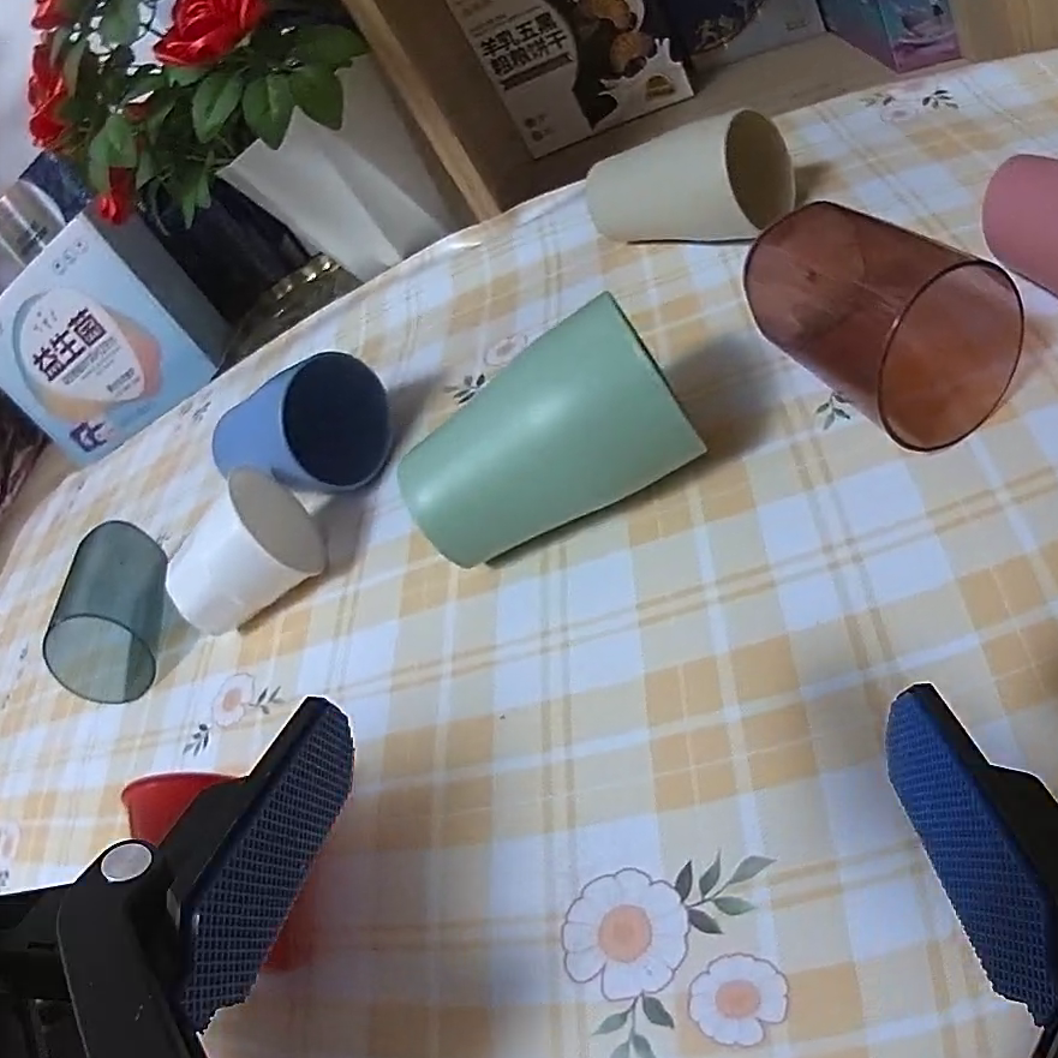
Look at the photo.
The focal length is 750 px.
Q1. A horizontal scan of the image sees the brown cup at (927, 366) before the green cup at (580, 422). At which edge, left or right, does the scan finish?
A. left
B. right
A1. A.

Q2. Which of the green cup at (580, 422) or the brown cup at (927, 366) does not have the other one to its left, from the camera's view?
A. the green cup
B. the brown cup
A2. A.

